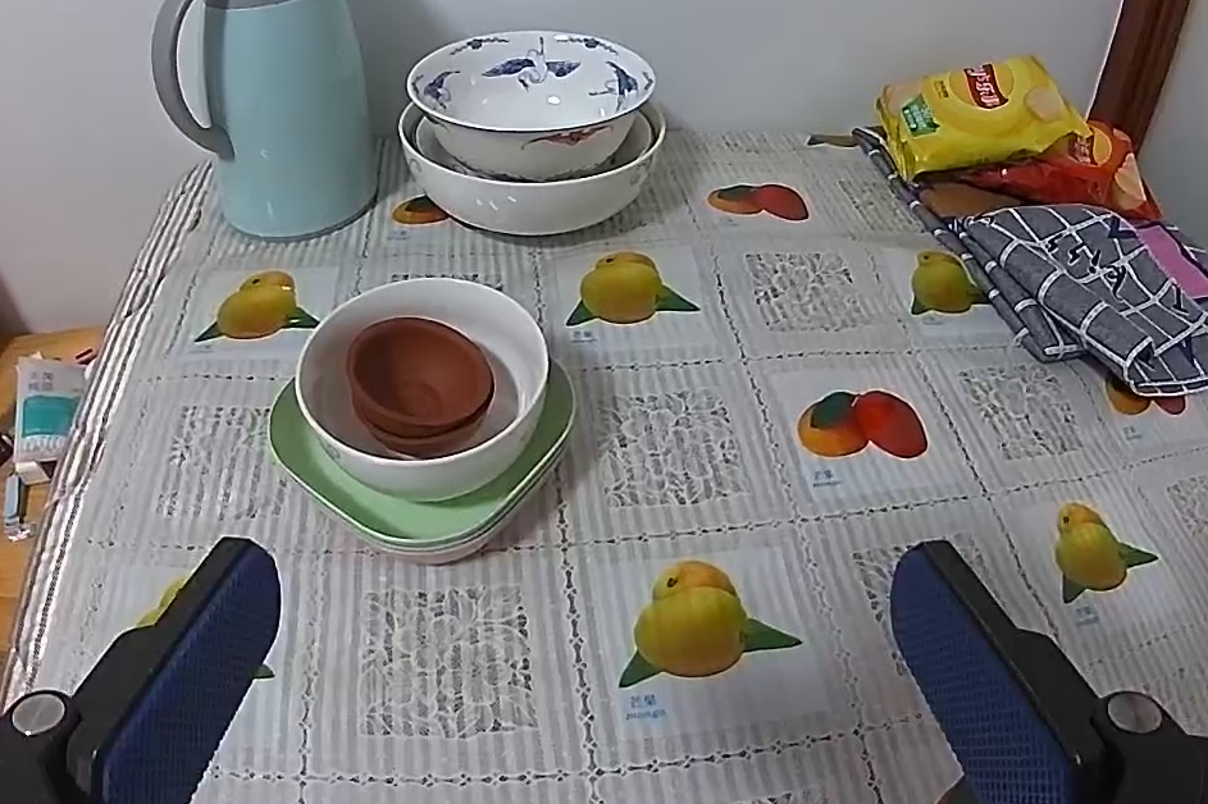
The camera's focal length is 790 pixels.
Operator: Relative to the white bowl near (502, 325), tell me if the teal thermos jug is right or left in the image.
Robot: left
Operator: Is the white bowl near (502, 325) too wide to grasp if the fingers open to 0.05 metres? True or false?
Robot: true
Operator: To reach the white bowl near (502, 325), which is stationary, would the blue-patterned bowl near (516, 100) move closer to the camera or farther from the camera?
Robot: closer
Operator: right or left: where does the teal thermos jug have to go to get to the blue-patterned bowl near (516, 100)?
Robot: right
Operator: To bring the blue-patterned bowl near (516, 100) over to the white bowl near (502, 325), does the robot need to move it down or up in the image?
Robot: down
